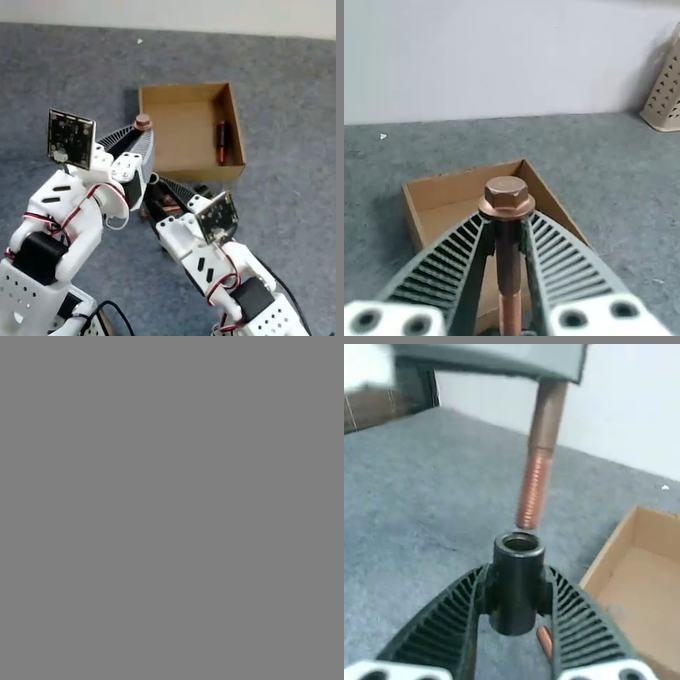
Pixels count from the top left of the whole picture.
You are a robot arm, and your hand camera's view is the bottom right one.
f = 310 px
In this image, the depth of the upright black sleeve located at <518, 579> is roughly 11.3 centimeters.
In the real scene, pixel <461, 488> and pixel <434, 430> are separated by 24.7 centimeters, point to point.
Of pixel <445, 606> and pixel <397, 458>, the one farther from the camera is pixel <397, 458>.
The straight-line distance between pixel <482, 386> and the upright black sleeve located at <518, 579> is 59.6 centimeters.
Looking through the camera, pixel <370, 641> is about 25.5 centimeters away.
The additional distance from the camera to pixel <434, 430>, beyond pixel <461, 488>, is 19.3 centimeters.
